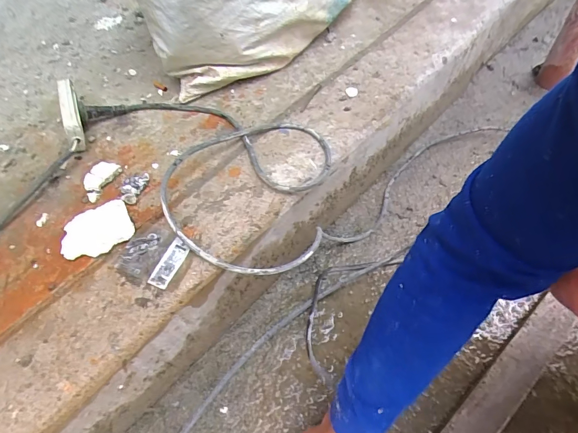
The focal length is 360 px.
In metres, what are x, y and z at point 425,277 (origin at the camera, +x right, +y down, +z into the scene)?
(0.114, 0.051, 0.303)

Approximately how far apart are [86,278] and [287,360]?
0.31m

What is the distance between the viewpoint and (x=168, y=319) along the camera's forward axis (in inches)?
16.88

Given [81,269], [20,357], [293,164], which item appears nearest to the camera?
[20,357]

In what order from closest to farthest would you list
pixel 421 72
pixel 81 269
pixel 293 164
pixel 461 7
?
pixel 81 269
pixel 293 164
pixel 421 72
pixel 461 7

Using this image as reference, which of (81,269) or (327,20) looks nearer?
(81,269)

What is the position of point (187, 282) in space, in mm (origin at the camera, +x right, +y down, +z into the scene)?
(-123, 81, 440)

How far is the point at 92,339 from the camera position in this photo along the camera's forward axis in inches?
16.08

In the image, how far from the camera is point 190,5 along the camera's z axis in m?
0.47

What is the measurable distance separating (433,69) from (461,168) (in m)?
0.21

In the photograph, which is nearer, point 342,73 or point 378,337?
point 378,337

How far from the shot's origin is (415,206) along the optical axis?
0.69 metres

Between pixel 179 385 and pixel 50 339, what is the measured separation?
20.7 centimetres

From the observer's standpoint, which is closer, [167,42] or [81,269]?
[81,269]

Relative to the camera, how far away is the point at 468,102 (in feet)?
2.63

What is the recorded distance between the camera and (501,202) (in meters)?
0.25

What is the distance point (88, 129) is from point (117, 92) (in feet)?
0.30

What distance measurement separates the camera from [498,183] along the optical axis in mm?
255

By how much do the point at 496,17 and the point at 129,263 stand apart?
758 mm

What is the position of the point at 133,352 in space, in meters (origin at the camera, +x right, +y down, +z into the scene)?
(-0.178, 0.155, 0.413)

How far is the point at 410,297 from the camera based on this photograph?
1.030 feet

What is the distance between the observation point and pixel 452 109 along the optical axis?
0.79 m

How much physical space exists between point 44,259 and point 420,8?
748 millimetres
